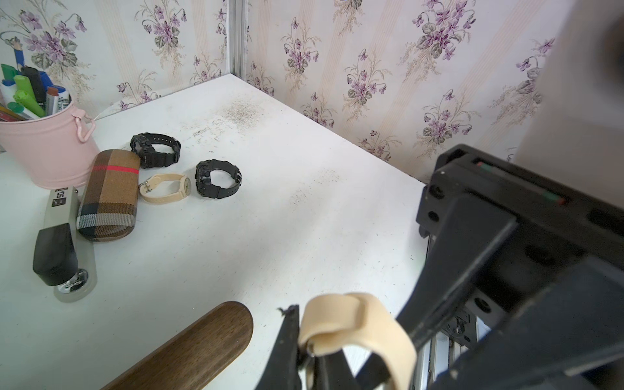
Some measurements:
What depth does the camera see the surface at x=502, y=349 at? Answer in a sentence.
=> It's roughly 63 mm from the lens.
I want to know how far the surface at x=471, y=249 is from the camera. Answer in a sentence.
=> The camera is 79 mm from the surface at x=471, y=249.
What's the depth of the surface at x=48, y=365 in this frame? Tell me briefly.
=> Close to 227 mm.
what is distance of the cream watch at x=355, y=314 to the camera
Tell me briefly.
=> 69 mm from the camera.
